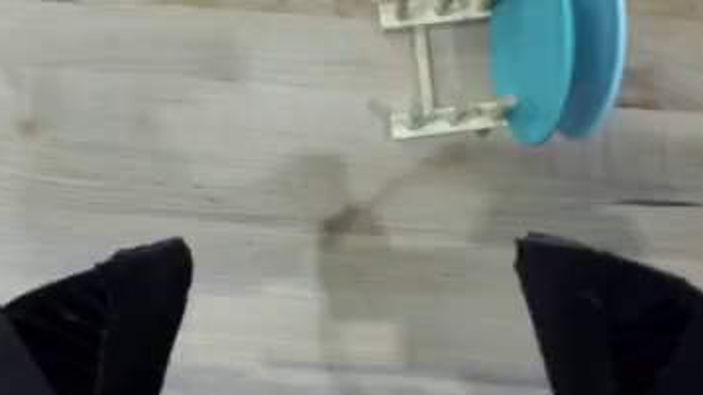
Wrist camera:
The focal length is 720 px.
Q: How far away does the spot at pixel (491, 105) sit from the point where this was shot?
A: Depth: 43.7 centimetres.
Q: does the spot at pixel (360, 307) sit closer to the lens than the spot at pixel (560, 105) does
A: no
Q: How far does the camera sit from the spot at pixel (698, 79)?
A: Close to 44.8 centimetres.
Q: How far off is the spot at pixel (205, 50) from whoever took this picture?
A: Close to 46.3 centimetres.
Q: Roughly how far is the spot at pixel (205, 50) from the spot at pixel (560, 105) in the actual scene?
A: Straight line: 23.2 centimetres.
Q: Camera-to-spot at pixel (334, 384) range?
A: I'd estimate 45.7 centimetres.
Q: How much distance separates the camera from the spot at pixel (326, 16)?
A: Looks like 45.9 centimetres.
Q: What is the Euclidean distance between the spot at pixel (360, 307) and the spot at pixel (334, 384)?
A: Around 5.2 centimetres, point to point.
